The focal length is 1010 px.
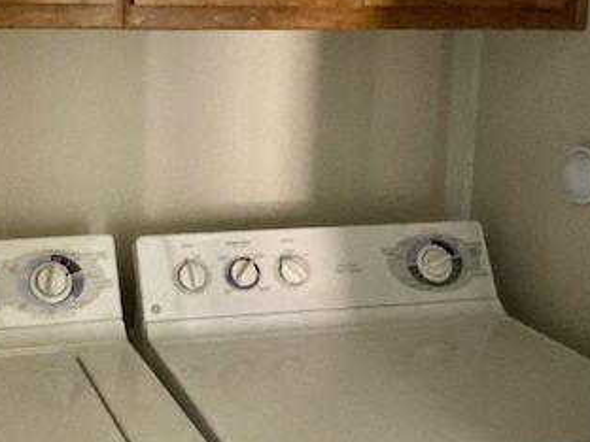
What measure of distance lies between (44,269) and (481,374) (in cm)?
74

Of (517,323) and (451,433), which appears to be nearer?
(451,433)

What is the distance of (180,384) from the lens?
5.07 feet

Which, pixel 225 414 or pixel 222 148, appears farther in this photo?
pixel 222 148

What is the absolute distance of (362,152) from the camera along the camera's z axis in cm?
205

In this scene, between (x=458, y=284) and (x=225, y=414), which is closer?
(x=225, y=414)

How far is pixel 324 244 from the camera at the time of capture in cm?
188

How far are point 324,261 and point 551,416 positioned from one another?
0.51 m

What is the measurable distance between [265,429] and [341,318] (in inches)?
19.3

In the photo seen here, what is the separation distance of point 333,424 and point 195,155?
662 millimetres

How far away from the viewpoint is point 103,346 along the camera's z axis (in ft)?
5.52

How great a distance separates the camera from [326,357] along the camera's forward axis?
1.70 m

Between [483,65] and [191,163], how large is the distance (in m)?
0.63

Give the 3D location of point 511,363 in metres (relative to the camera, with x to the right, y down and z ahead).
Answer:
(0.36, 0.24, 1.74)

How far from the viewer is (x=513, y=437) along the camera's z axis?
1.45 metres

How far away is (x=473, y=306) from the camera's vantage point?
1.97 metres

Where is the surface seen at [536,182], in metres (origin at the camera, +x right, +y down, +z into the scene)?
(0.45, -0.07, 1.97)

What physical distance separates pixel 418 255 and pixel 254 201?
0.33 metres

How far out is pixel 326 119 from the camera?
2.00 metres

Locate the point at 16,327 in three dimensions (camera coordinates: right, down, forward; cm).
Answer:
(-46, 18, 166)

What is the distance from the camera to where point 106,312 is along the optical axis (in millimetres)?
1730
